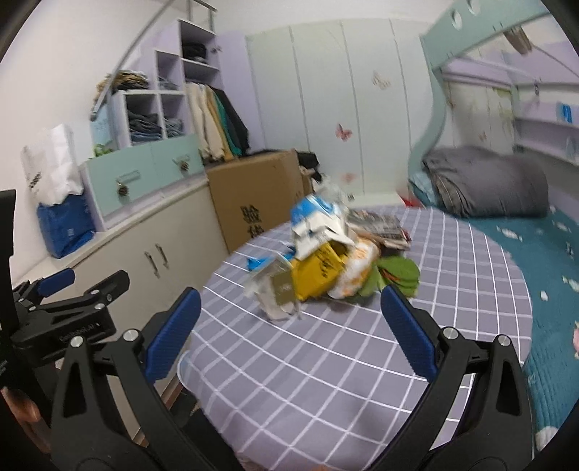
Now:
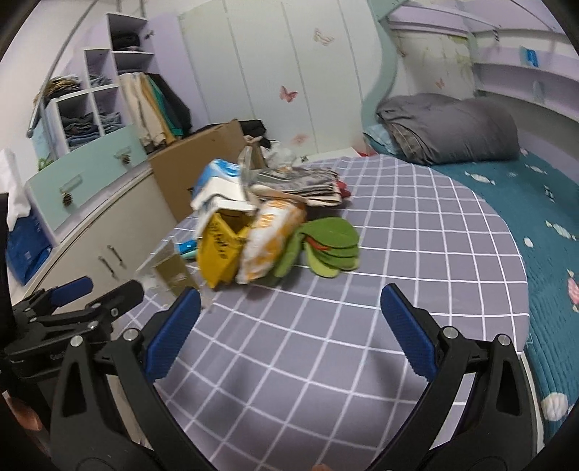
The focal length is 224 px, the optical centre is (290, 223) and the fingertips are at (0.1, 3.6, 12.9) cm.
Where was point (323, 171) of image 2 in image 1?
[392, 219]
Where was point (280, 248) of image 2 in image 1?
[367, 275]
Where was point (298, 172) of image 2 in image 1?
[373, 217]
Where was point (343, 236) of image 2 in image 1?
[408, 272]
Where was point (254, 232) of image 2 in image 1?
[352, 260]
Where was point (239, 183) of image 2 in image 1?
[338, 220]
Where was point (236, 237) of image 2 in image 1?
[341, 263]
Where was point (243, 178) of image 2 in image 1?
[343, 217]
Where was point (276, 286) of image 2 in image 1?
[356, 303]
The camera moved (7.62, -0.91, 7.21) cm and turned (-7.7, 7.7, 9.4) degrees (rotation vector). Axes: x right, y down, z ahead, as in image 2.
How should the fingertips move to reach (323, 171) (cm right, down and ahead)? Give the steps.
Match in image 1: (392, 219)
Lens distortion: too large to triangulate
Estimated depth ≈ 31.4 cm
Right of the camera ≈ 4.7 cm
Down from the camera ≈ -7.5 cm
Offset = (right, down, depth) - fingertips = (4.7, -7.5, 31.4) - (0.1, 3.6, 12.9) = (4.6, -11.1, 18.5) cm
Is that point where the fingertips would close? no
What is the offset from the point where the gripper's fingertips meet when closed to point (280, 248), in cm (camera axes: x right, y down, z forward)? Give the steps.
Match in image 1: (367, 275)
Lens distortion: too large to triangulate
Estimated depth ≈ 21.0 cm
Right of the camera = (x - centre x) * depth / focal length = (280 - 290) * 21.0 / 224 = -0.9 cm
Down from the camera = (y - centre y) * depth / focal length = (248 - 223) * 21.0 / 224 = 2.3 cm
Offset = (right, down, depth) - fingertips = (-0.9, 2.3, 21.0) - (0.1, 3.6, 12.9) = (-1.0, -1.3, 8.1) cm
Is that point where the fingertips would close? no
